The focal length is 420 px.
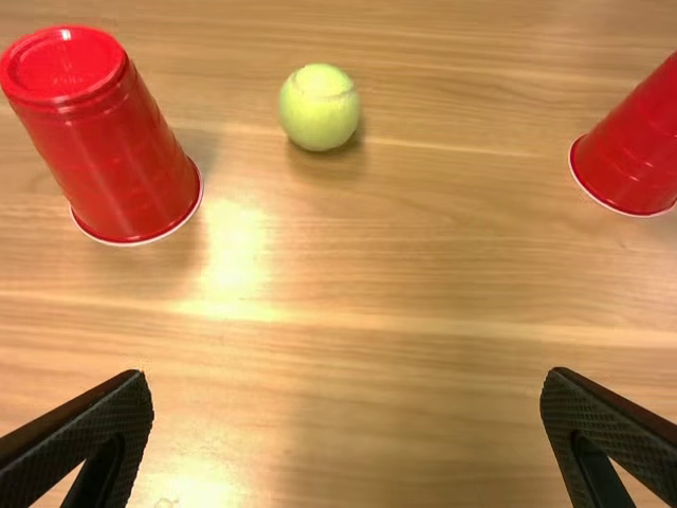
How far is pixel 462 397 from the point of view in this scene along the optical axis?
0.846ft

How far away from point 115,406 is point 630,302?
1.114 ft

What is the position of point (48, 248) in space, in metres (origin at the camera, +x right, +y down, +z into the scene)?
(-0.204, -0.003, 0.285)

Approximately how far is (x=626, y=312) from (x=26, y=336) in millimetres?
404

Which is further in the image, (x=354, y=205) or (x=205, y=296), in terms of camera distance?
(x=354, y=205)

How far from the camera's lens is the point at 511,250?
314 millimetres

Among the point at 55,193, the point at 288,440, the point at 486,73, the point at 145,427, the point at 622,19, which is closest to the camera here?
the point at 145,427

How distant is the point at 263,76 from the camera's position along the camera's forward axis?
384 mm

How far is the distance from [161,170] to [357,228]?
140mm

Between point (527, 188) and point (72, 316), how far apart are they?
35.1cm

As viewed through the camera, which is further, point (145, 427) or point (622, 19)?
point (622, 19)

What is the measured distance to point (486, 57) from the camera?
1.393 ft

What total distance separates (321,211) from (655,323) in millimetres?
255

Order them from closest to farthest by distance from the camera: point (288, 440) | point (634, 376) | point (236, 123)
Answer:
point (288, 440) → point (634, 376) → point (236, 123)

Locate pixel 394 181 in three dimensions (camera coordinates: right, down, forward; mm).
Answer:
(42, -57, 337)

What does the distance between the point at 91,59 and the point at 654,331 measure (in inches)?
15.58

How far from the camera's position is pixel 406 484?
0.762 feet

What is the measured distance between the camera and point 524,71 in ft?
1.374

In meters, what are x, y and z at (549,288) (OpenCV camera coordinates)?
(0.151, 0.026, 0.300)

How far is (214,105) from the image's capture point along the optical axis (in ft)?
1.188

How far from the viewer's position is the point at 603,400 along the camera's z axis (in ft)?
0.224

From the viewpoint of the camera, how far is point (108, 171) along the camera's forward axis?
0.798 ft

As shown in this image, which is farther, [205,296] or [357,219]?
[357,219]
